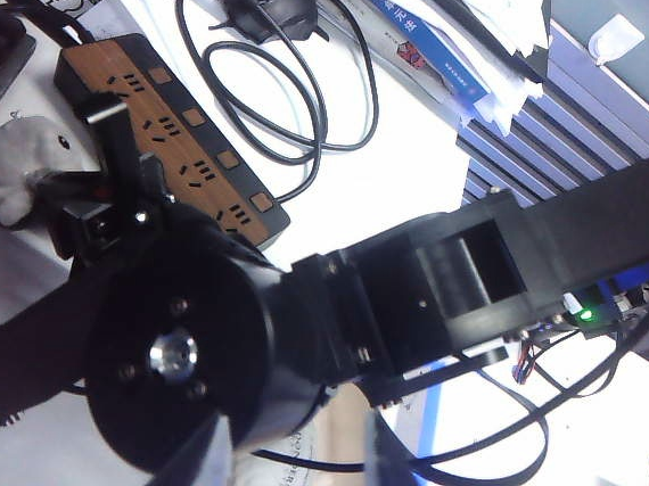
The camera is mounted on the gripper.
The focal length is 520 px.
**In the image from the wrist camera, what shift lines the gripper up on the keyboard at pixel 2,47 in m?**
Left 0.213 meters; up 0.012 meters.

**Is the wood-topped power strip positioned less than 0.2 meters from the arm's fingertips? Reply YES or NO.**
NO.

**How far should I advance the hand so its fingertips are level with the keyboard at pixel 2,47 in m?**
Roughly 0.276 meters.

